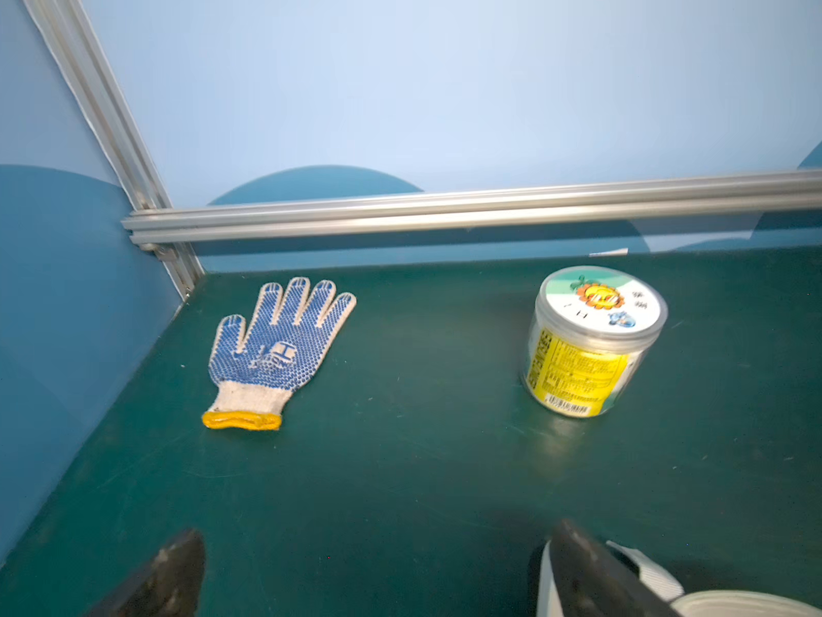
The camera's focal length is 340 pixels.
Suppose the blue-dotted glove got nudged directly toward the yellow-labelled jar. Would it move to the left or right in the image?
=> Right
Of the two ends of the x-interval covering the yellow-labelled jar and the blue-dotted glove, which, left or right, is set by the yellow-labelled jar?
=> Right
